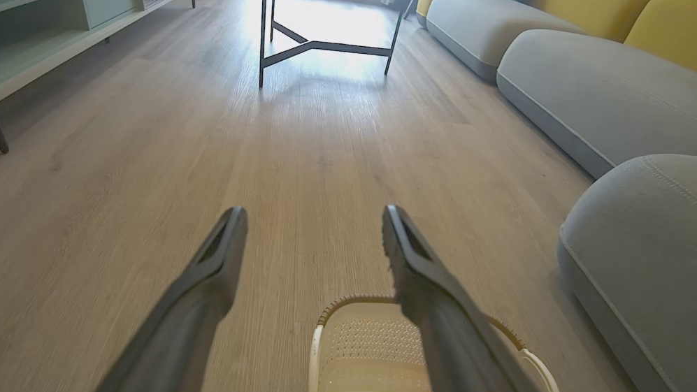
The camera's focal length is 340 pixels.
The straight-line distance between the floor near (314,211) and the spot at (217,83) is 82.3 centimeters.
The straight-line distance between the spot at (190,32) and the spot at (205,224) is 152.4 centimeters.
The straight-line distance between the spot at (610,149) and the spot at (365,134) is 76.7 centimeters.
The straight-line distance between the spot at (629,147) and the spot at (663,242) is 62.0 centimeters.
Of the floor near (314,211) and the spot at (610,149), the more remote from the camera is the spot at (610,149).
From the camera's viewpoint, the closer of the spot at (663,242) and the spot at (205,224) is the spot at (663,242).
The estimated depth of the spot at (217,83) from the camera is 134.2 centimeters.
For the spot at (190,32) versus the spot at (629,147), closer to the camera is the spot at (629,147).
